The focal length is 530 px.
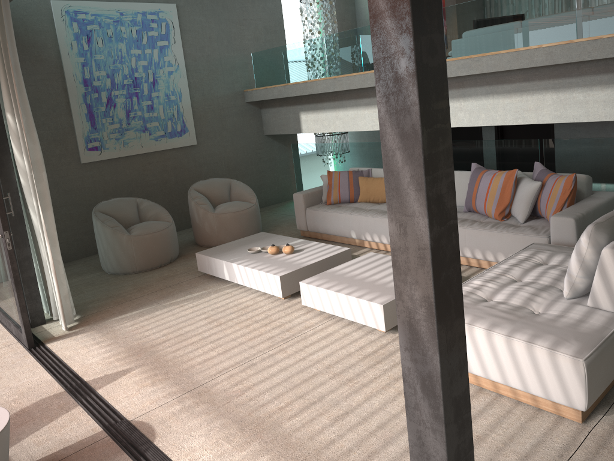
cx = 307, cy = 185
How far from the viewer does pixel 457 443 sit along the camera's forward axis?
53.8 inches

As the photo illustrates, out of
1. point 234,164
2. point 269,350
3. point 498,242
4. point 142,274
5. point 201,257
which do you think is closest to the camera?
point 269,350

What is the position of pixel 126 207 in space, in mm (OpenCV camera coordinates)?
(-2202, 261, 6454)

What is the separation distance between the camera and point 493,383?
294 cm

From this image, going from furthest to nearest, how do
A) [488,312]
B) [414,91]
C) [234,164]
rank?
[234,164], [488,312], [414,91]

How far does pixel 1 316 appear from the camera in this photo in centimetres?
492

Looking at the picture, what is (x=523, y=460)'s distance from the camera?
2.43m

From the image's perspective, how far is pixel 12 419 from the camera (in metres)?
3.32

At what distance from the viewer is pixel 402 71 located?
121 centimetres

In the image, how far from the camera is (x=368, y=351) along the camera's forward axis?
361 cm

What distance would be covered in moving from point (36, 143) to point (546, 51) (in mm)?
4608

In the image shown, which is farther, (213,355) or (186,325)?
(186,325)

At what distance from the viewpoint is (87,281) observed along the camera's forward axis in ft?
19.5

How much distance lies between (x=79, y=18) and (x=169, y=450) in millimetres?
5773

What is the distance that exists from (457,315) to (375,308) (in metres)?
2.51

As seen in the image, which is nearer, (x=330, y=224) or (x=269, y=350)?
(x=269, y=350)

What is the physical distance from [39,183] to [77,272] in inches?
87.6

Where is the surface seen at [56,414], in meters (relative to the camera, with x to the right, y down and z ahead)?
(-1.57, 1.43, 3.32)

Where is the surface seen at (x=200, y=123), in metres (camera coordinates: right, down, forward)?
(-1.62, -0.94, 8.07)

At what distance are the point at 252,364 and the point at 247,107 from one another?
5631mm

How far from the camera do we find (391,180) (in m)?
1.30

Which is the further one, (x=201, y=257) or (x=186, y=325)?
(x=201, y=257)

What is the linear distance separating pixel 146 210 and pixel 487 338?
477cm
